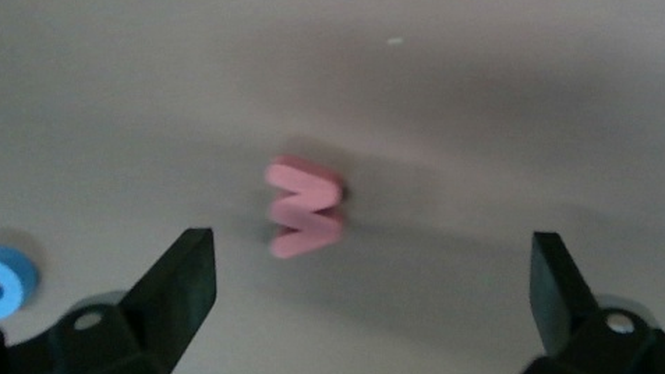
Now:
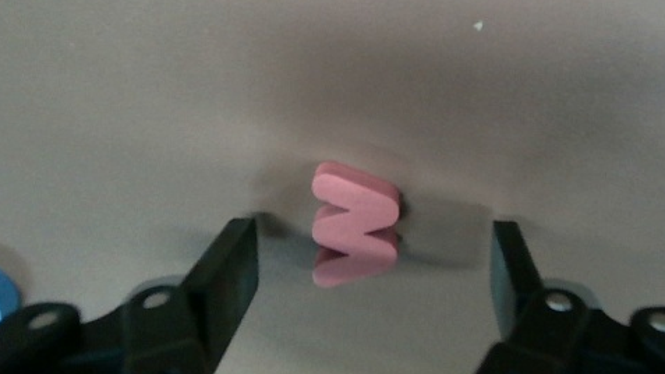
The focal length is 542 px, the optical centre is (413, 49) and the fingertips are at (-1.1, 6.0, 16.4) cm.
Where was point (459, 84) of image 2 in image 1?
[382, 88]
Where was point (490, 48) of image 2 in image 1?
[404, 58]
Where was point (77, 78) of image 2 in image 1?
[78, 94]
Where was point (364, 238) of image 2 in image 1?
[312, 216]
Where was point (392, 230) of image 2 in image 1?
[337, 208]
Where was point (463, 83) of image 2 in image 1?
[385, 87]
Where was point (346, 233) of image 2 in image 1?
[297, 213]
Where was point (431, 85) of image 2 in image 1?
[360, 90]
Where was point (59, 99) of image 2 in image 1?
[64, 111]
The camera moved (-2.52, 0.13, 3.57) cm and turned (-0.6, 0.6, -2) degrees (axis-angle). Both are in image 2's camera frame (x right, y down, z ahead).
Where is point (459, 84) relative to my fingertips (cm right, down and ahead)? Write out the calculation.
In image 1: (382, 88)
Lens distortion: small
With the camera's turn undone = (382, 88) rotated by (0.6, -0.6, 2) degrees = (375, 81)
Shift in x = 375 - 459 = -84 px
Pixels from centre = 375 - 413 = -38 px
Depth = (focal length · move right - pixels from centre · move ahead) / shift = (542 · (-2.52) - (-38) · 3.57) / (-84) = (-1365.84 - (-135.66)) / (-84) = -1230.18 / (-84) = 14.6 cm
Right of the camera = (x - centre x) · depth / focal length = (459 - 413) · 14.6 / 542 = 1.2 cm
Down from the camera = (y - centre y) · depth / focal length = (84 - 49) · 14.6 / 542 = 0.9 cm
Offset = (right, down, depth) - fingertips = (1.2, 0.9, 14.6) - (-1.1, 6.0, 16.4) = (2.3, -5.1, -1.8) cm
If I closed now, would that point be between the fingertips? no
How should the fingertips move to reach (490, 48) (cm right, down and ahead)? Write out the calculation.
In image 1: (404, 58)
Lens distortion: small
With the camera's turn undone = (404, 58) rotated by (0.6, -0.6, 2) degrees = (398, 52)
Shift in x = 398 - 490 = -92 px
Pixels from centre = 398 - 413 = -15 px
Depth = (focal length · move right - pixels from centre · move ahead) / shift = (542 · (-2.52) - (-15) · 3.57) / (-92) = (-1365.84 - (-53.55)) / (-92) = -1312.29 / (-92) = 14.3 cm
Right of the camera = (x - centre x) · depth / focal length = (490 - 413) · 14.3 / 542 = 2.0 cm
Down from the camera = (y - centre y) · depth / focal length = (48 - 49) · 14.3 / 542 = 0.0 cm
Offset = (right, down, depth) - fingertips = (2.0, 0.0, 14.3) - (-1.1, 6.0, 16.4) = (3.1, -6.0, -2.1) cm
If I closed now, would that point be between the fingertips? no
